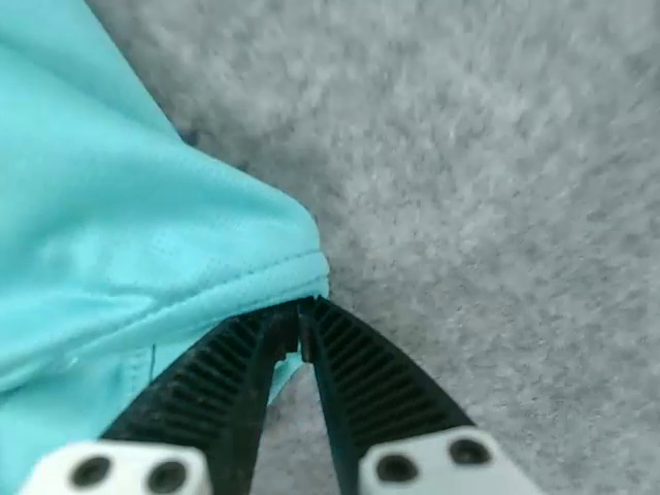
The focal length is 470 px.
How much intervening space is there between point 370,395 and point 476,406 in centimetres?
8.1

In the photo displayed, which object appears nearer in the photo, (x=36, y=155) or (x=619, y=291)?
(x=36, y=155)

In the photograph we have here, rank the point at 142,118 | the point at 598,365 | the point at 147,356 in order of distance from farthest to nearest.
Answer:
the point at 598,365 → the point at 147,356 → the point at 142,118

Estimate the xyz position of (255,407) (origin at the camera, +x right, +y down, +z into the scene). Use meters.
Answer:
(-0.015, 0.036, 0.101)

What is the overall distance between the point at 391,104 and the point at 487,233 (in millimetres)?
46

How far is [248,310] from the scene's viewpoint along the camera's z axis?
0.404 ft

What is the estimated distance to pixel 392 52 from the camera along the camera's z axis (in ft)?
0.367

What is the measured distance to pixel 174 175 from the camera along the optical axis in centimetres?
10.9

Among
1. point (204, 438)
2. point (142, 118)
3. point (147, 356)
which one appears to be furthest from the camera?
point (147, 356)

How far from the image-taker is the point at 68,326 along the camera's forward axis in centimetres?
12.1

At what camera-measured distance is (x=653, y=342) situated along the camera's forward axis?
154mm

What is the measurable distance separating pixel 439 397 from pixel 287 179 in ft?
0.210

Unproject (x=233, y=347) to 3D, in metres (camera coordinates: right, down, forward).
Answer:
(-0.021, 0.025, 0.110)

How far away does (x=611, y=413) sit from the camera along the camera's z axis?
16.5 centimetres

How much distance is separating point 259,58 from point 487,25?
2.15 inches

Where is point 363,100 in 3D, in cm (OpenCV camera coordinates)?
(1.0, -3.5, 11.6)

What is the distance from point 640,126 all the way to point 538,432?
0.106 metres

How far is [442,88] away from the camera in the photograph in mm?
116

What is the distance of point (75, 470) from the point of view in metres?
0.071

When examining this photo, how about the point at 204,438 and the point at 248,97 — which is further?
the point at 248,97

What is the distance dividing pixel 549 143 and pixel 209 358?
101 mm

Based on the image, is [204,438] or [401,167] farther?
[401,167]

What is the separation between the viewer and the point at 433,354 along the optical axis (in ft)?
0.486
